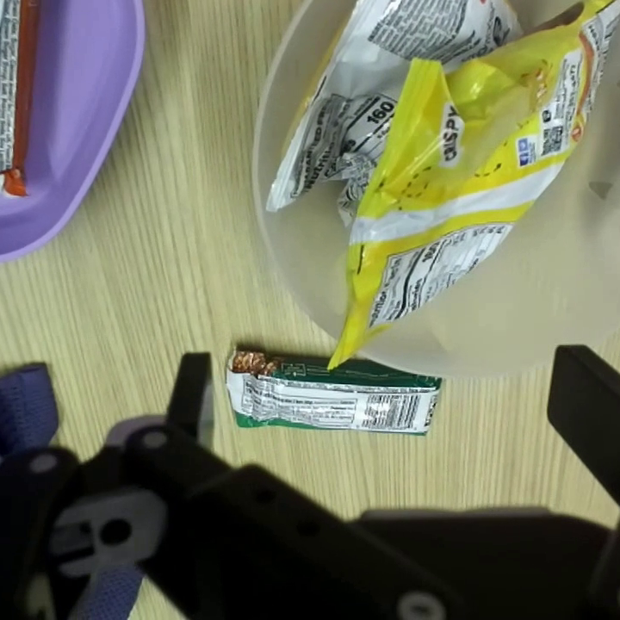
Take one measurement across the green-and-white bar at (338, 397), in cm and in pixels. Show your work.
Real size ≈ 12.6 cm
Opposite edges: (226, 384), (434, 409)
Size in pixels = √((434 − 226)² + (409 − 384)²) = 209 px
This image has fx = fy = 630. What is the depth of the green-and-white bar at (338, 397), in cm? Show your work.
Depth = focal length × real size ÷ size in pixels = 630 × 12.6 ÷ 209 = 38.0 cm
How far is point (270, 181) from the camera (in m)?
0.249
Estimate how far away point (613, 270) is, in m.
0.311
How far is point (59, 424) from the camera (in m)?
0.395
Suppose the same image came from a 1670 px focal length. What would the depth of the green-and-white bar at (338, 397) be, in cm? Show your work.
Depth = focal length × real size ÷ size in pixels = 1670 × 12.6 ÷ 209 = 100.7 cm
